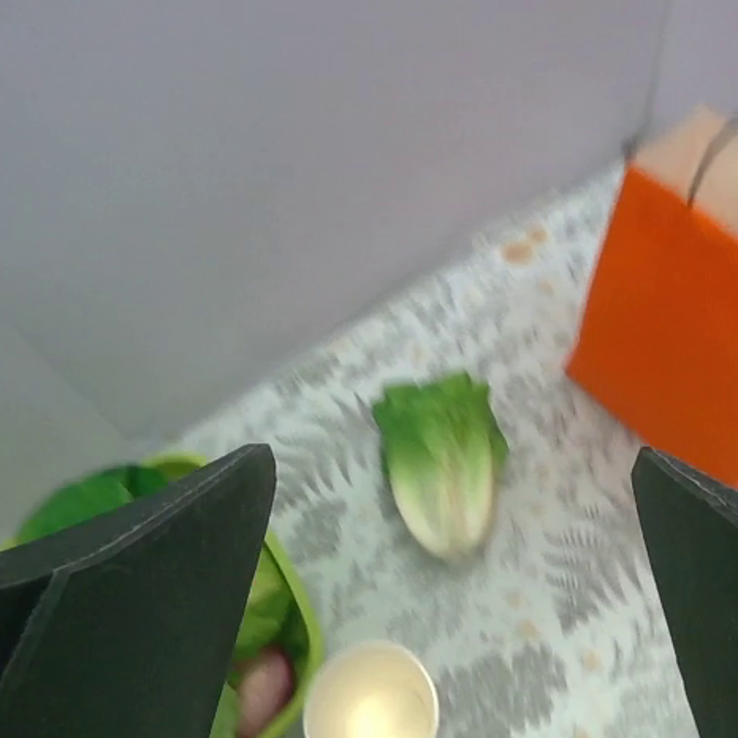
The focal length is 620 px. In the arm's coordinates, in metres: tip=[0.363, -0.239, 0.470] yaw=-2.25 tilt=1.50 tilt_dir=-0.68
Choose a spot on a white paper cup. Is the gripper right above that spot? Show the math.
White paper cup: at (371, 708)
Spot straight below the gripper: (475, 721)
Gap right in the picture ≈ -0.070 m
Gap up in the picture ≈ -0.005 m (as if seen from straight overhead; perspective puts the point's pixel above the landing spot)
Picture right, in the arm's axes = (cos(yaw), sin(yaw)) = (cos(-2.25), sin(-2.25)) = (-0.628, -0.778)
Picture up, in the arm's axes = (-sin(yaw), cos(yaw)) = (0.778, -0.628)
Move = gap right · picture right + gap up · picture up = -0.070 · (-0.628, -0.778) + (-0.005) · (0.778, -0.628) = (0.040, 0.058) m
Target = tip + move = (0.363, -0.239) + (0.040, 0.058) = (0.403, -0.181) m
Distance to move = √(0.040² + 0.058²) = 0.070 m
Lined up (within 0.02 m)? 0.070 ≥ 0.02, so no
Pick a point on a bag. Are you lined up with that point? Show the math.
Bag: at (713, 344)
Spot straight below the gripper: (475, 721)
Gap right in the picture ≈ 0.189 m
Gap up in the picture ≈ 0.234 m
Picture right, in the arm's axes = (cos(yaw), sin(yaw)) = (cos(-2.25), sin(-2.25)) = (-0.628, -0.778)
Picture up, in the arm's axes = (-sin(yaw), cos(yaw)) = (0.778, -0.628)
Move = gap right · picture right + gap up · picture up = 0.189 · (-0.628, -0.778) + 0.234 · (0.778, -0.628) = (0.063, -0.294) m
Target = tip + move = (0.363, -0.239) + (0.063, -0.294) = (0.426, -0.533) m
Distance to move = √(0.063² + (-0.294)²) = 0.301 m
Lined up (within 0.02 m)? 0.301 ≥ 0.02, so no
